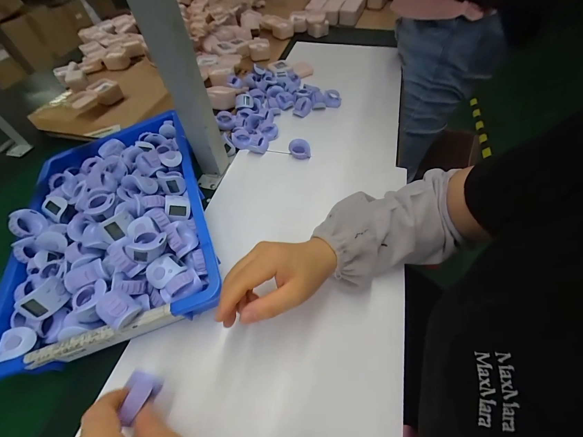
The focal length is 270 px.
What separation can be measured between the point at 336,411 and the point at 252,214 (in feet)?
1.187

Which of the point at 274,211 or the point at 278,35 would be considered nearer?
the point at 274,211

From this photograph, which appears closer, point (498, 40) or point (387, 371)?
point (387, 371)

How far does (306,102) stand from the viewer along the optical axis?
0.574m

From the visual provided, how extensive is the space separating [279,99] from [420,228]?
17.04 inches

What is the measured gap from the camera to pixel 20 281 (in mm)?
323

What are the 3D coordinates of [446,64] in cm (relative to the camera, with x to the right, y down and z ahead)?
(33.5, -33.4, 58.7)

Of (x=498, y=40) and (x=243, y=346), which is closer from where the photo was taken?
(x=243, y=346)

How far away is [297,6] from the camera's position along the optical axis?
3.843 feet

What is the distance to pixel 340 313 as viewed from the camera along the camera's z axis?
334 mm

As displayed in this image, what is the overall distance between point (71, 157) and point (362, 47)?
2.611 feet

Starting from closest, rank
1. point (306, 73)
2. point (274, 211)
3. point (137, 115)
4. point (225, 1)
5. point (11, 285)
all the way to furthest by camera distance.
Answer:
point (11, 285) < point (274, 211) < point (306, 73) < point (137, 115) < point (225, 1)

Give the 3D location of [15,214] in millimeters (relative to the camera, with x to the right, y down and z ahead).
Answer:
(-356, -5, 350)

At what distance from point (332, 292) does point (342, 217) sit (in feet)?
0.321

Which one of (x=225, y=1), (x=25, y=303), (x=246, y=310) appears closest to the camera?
(x=246, y=310)

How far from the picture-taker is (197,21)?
0.905m

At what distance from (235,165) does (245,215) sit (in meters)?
0.102

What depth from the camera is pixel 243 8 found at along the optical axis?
966 millimetres

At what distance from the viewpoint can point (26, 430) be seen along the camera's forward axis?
1.082m

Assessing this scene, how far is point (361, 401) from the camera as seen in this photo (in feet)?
0.946

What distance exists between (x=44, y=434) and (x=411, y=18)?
1891 millimetres

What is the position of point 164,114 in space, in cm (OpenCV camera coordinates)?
(-22.5, -18.4, 48.0)

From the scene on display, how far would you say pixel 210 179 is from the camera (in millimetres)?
477
